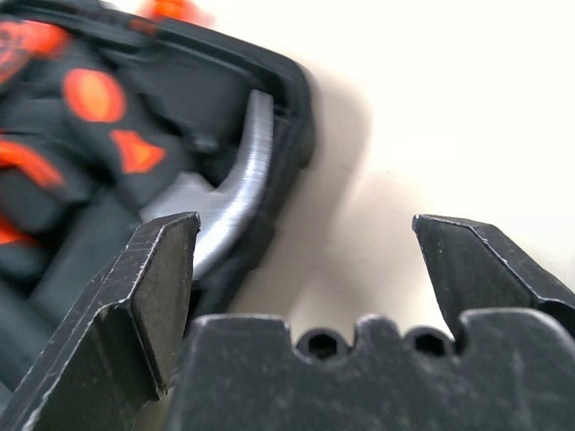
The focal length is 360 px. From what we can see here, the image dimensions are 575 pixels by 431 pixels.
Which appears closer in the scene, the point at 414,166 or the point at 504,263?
the point at 504,263

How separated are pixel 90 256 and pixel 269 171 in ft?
0.27

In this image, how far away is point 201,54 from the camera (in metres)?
0.16

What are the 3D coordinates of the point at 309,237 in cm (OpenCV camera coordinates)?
(1.0, 0.9, 14.2)

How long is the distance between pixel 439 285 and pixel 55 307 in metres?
0.14

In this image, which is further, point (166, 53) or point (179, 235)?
point (166, 53)

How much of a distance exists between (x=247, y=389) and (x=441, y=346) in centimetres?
3.1

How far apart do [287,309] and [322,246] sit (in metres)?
0.03

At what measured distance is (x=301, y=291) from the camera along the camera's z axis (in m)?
0.14

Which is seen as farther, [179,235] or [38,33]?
[38,33]

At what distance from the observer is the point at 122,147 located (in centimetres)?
15.4

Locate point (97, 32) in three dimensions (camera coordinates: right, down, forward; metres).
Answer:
(-0.098, -0.095, 0.185)

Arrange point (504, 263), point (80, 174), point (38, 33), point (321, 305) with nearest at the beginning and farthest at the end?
point (504, 263), point (321, 305), point (80, 174), point (38, 33)

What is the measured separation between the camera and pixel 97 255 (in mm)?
145

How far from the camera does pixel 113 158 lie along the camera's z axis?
6.05 inches

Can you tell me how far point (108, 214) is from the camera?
0.15 m

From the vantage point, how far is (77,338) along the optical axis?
53 mm

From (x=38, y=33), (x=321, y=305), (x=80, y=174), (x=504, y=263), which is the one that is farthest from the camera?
(x=38, y=33)

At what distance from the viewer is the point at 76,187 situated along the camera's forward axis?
15.5cm

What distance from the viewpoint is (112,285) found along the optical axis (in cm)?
6.1

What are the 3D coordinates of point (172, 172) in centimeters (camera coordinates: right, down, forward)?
(-4.6, -1.7, 14.7)

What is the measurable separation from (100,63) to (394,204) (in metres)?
0.16

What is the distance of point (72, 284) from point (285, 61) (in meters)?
0.13
